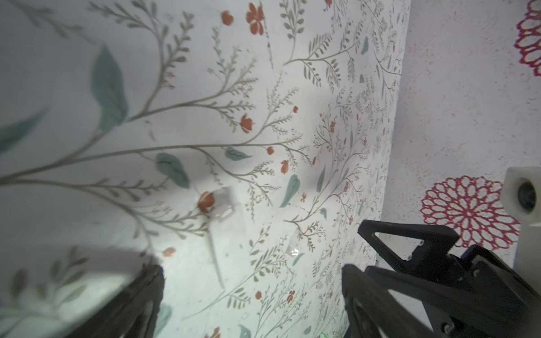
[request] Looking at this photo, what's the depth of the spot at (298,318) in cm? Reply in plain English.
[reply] About 22.7 centimeters.
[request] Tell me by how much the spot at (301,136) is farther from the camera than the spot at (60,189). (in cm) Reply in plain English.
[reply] Estimated 10.8 centimeters.
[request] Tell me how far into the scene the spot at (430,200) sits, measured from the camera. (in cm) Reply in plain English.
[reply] Maybe 48.7 centimeters.
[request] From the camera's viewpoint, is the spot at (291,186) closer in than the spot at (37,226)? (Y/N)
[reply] N.
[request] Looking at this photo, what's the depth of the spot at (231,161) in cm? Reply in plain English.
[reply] Estimated at 12.1 centimeters.
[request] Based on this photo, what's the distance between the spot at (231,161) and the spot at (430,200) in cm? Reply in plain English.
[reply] roughly 60.4 centimeters
